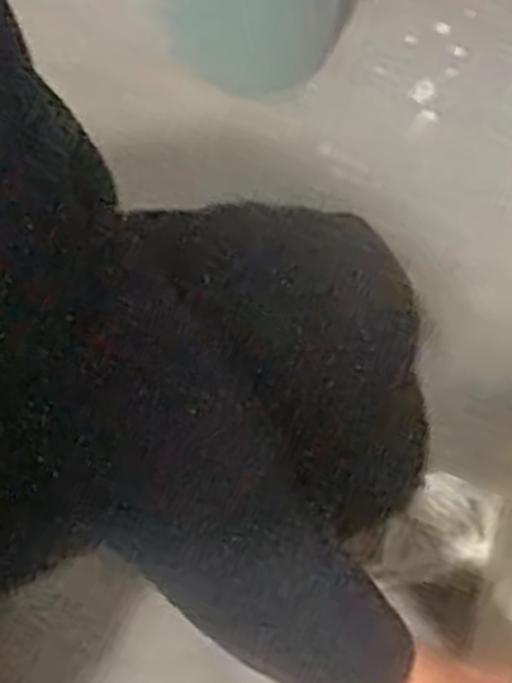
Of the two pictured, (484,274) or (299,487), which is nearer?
(299,487)

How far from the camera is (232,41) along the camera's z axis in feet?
3.677

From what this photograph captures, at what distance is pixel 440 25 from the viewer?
3.543ft

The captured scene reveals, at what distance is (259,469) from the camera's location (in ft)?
1.421

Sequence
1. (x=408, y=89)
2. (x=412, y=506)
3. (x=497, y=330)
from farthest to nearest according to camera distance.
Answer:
(x=408, y=89), (x=497, y=330), (x=412, y=506)

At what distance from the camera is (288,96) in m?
1.080

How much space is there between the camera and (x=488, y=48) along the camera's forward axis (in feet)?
3.455

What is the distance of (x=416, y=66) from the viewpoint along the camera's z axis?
3.492 feet

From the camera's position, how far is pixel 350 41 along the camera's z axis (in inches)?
43.20

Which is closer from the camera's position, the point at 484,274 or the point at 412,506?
the point at 412,506

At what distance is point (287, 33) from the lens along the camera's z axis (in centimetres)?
110.7

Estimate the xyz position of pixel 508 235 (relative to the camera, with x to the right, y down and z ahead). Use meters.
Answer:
(0.252, -0.106, 0.972)

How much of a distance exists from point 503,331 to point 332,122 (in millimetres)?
300

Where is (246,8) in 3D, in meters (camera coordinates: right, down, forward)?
(-0.011, -0.384, 1.124)

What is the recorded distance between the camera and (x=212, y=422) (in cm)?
43.3

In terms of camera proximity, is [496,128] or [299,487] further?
[496,128]

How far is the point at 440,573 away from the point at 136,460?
42.4 cm

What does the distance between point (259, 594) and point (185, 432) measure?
0.076m

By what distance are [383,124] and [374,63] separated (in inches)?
3.05

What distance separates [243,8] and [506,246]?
16.55 inches

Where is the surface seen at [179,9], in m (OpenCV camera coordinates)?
(-0.090, -0.389, 1.145)

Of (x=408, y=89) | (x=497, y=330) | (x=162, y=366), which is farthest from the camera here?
(x=408, y=89)

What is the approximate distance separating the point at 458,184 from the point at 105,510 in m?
0.672
